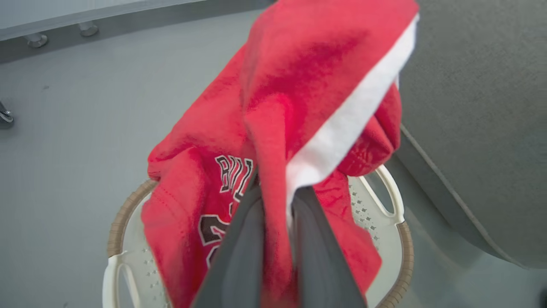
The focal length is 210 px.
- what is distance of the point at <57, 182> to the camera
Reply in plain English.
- Depth: 32 cm.
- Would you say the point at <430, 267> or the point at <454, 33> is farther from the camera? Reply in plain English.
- The point at <430, 267>, by depth.
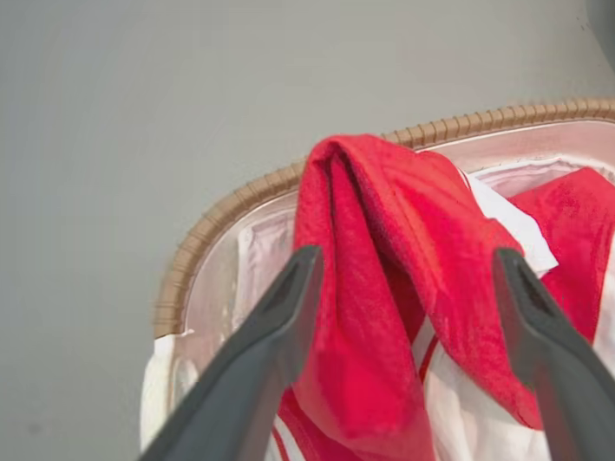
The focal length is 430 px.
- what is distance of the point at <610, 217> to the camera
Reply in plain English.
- Depth: 20 cm.
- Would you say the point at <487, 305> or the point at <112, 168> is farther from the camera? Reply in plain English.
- The point at <112, 168>, by depth.
